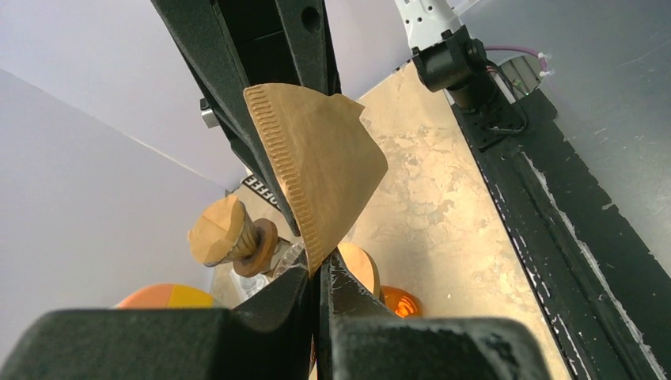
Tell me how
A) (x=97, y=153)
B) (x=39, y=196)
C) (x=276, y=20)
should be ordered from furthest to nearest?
(x=97, y=153)
(x=39, y=196)
(x=276, y=20)

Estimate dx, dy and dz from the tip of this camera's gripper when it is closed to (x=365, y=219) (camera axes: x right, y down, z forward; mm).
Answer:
(54, 23, 468)

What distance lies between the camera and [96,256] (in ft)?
2.364

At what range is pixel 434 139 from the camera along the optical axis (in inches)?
23.49

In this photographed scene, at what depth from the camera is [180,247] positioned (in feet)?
2.904

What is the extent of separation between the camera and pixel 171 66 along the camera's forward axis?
2.573 feet

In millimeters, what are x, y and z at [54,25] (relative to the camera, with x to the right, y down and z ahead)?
(-597, -349, 702)

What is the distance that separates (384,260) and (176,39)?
46.7cm

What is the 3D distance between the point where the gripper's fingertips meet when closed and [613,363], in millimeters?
333

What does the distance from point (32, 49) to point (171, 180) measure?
0.407 meters

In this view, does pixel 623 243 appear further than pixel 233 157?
No

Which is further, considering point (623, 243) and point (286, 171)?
point (623, 243)

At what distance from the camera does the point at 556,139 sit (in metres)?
0.441

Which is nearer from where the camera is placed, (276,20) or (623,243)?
(276,20)

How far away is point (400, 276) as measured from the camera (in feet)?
1.674

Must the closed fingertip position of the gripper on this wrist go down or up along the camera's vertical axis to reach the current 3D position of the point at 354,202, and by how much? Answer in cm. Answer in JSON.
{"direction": "up", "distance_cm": 2.1}

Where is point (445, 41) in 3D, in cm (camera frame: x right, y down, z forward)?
(13.8, -20.1, 44.7)

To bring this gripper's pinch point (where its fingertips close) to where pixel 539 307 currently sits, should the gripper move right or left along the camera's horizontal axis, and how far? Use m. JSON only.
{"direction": "right", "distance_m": 0.228}

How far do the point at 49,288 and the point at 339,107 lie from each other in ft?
2.524

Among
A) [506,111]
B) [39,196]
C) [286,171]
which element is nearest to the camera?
[286,171]

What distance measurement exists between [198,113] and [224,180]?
26.3cm

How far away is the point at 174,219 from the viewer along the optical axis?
91.5cm

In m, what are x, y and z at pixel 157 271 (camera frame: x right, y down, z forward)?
(-0.438, 0.188, 0.807)

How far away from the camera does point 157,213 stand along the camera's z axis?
0.885 metres

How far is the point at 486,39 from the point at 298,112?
0.622 meters

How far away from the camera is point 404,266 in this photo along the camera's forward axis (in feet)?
1.687

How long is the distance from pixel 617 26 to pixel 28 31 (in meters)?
1.067
